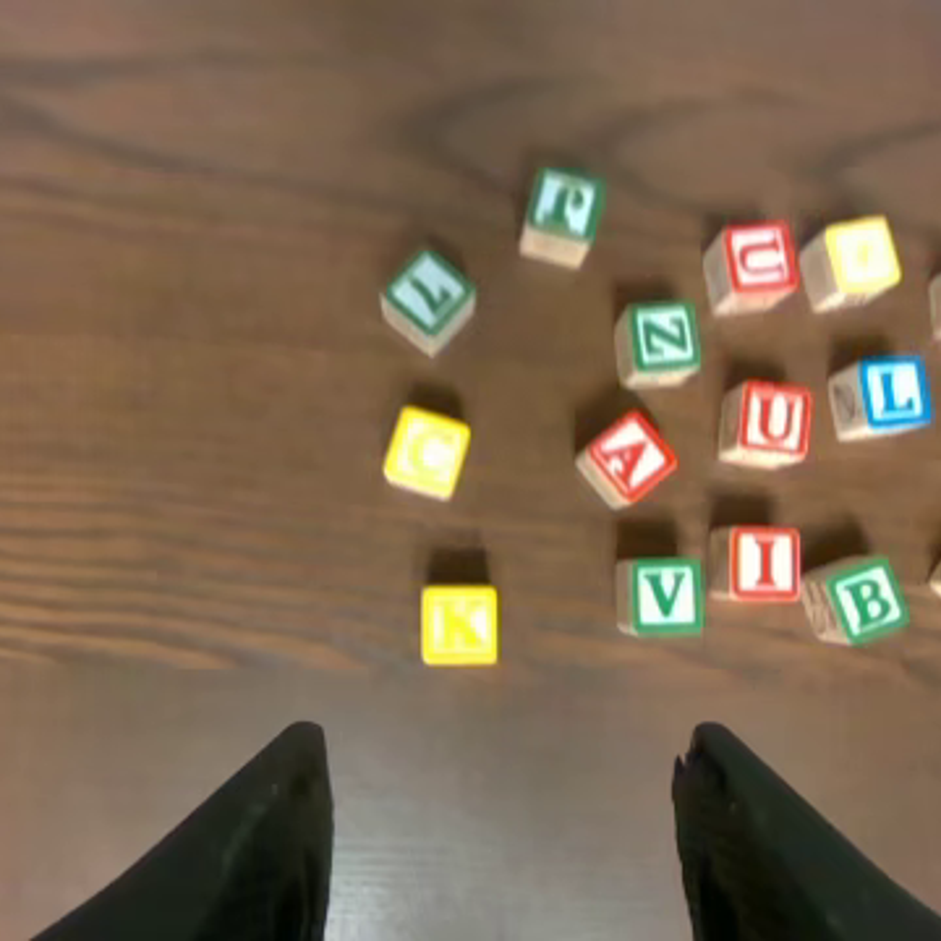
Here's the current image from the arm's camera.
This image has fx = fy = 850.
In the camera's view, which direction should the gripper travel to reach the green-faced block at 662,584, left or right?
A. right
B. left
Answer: A
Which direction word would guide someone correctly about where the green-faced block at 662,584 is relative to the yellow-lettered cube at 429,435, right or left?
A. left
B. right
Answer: B
